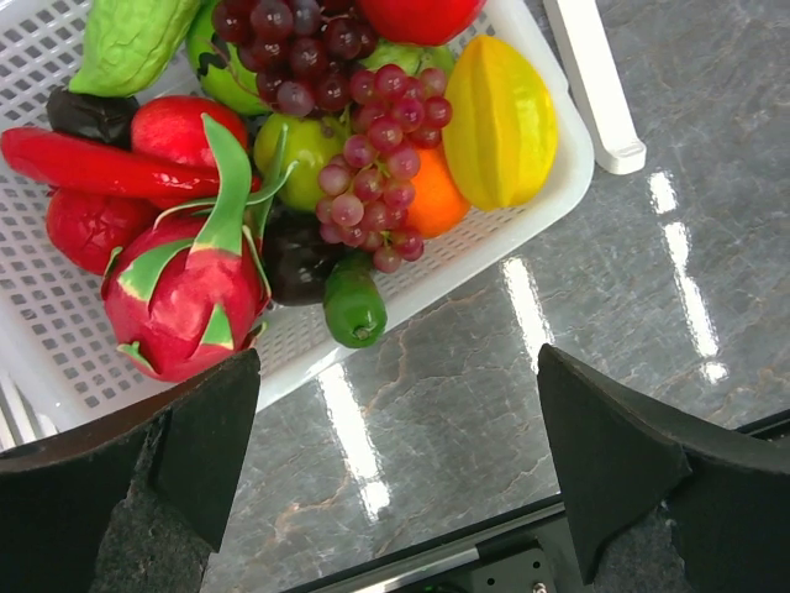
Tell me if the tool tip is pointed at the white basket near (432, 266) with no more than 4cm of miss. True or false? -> false
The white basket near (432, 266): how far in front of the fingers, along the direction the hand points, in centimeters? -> 12.5cm
